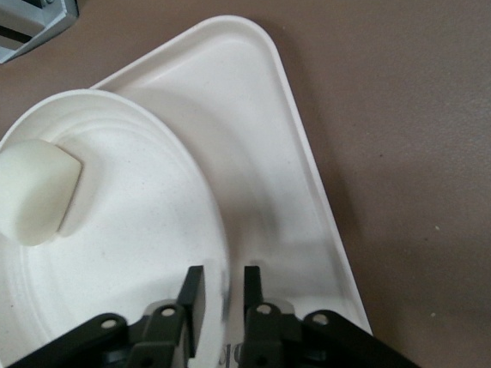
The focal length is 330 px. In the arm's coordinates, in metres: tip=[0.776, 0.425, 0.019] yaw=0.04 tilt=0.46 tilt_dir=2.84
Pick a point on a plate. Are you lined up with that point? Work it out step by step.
Plate: at (142, 221)
Spot straight below the gripper: (226, 282)
Gap right in the image ≈ -0.061 m
Gap up in the image ≈ 0.026 m
Image right, in the arm's axes = (cos(yaw), sin(yaw)) = (cos(0.04), sin(0.04)) = (0.999, 0.040)
Image up, in the arm's axes = (-sin(yaw), cos(yaw)) = (-0.040, 0.999)
Move = gap right × image right + gap up × image up = -0.061 × (0.999, 0.040) + 0.026 × (-0.040, 0.999) = (-0.062, 0.024) m
Goal = tip + move = (0.776, 0.425) + (-0.062, 0.024) = (0.714, 0.449) m
Distance to move = √((-0.062)² + 0.024²) = 0.066 m
Lined up (within 0.02 m)? 0.066 ≥ 0.02, so no
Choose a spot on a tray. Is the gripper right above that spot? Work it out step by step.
Tray: at (215, 84)
Spot straight below the gripper: (226, 282)
Gap right in the image ≈ -0.011 m
Gap up in the image ≈ 0.105 m
Image right, in the arm's axes = (cos(yaw), sin(yaw)) = (cos(0.04), sin(0.04)) = (0.999, 0.040)
Image up, in the arm's axes = (-sin(yaw), cos(yaw)) = (-0.040, 0.999)
Move = gap right × image right + gap up × image up = -0.011 × (0.999, 0.040) + 0.105 × (-0.040, 0.999) = (-0.015, 0.104) m
Goal = tip + move = (0.776, 0.425) + (-0.015, 0.104) = (0.761, 0.529) m
Distance to move = √((-0.015)² + 0.104²) = 0.105 m
Lined up (within 0.02 m)? 0.105 ≥ 0.02, so no
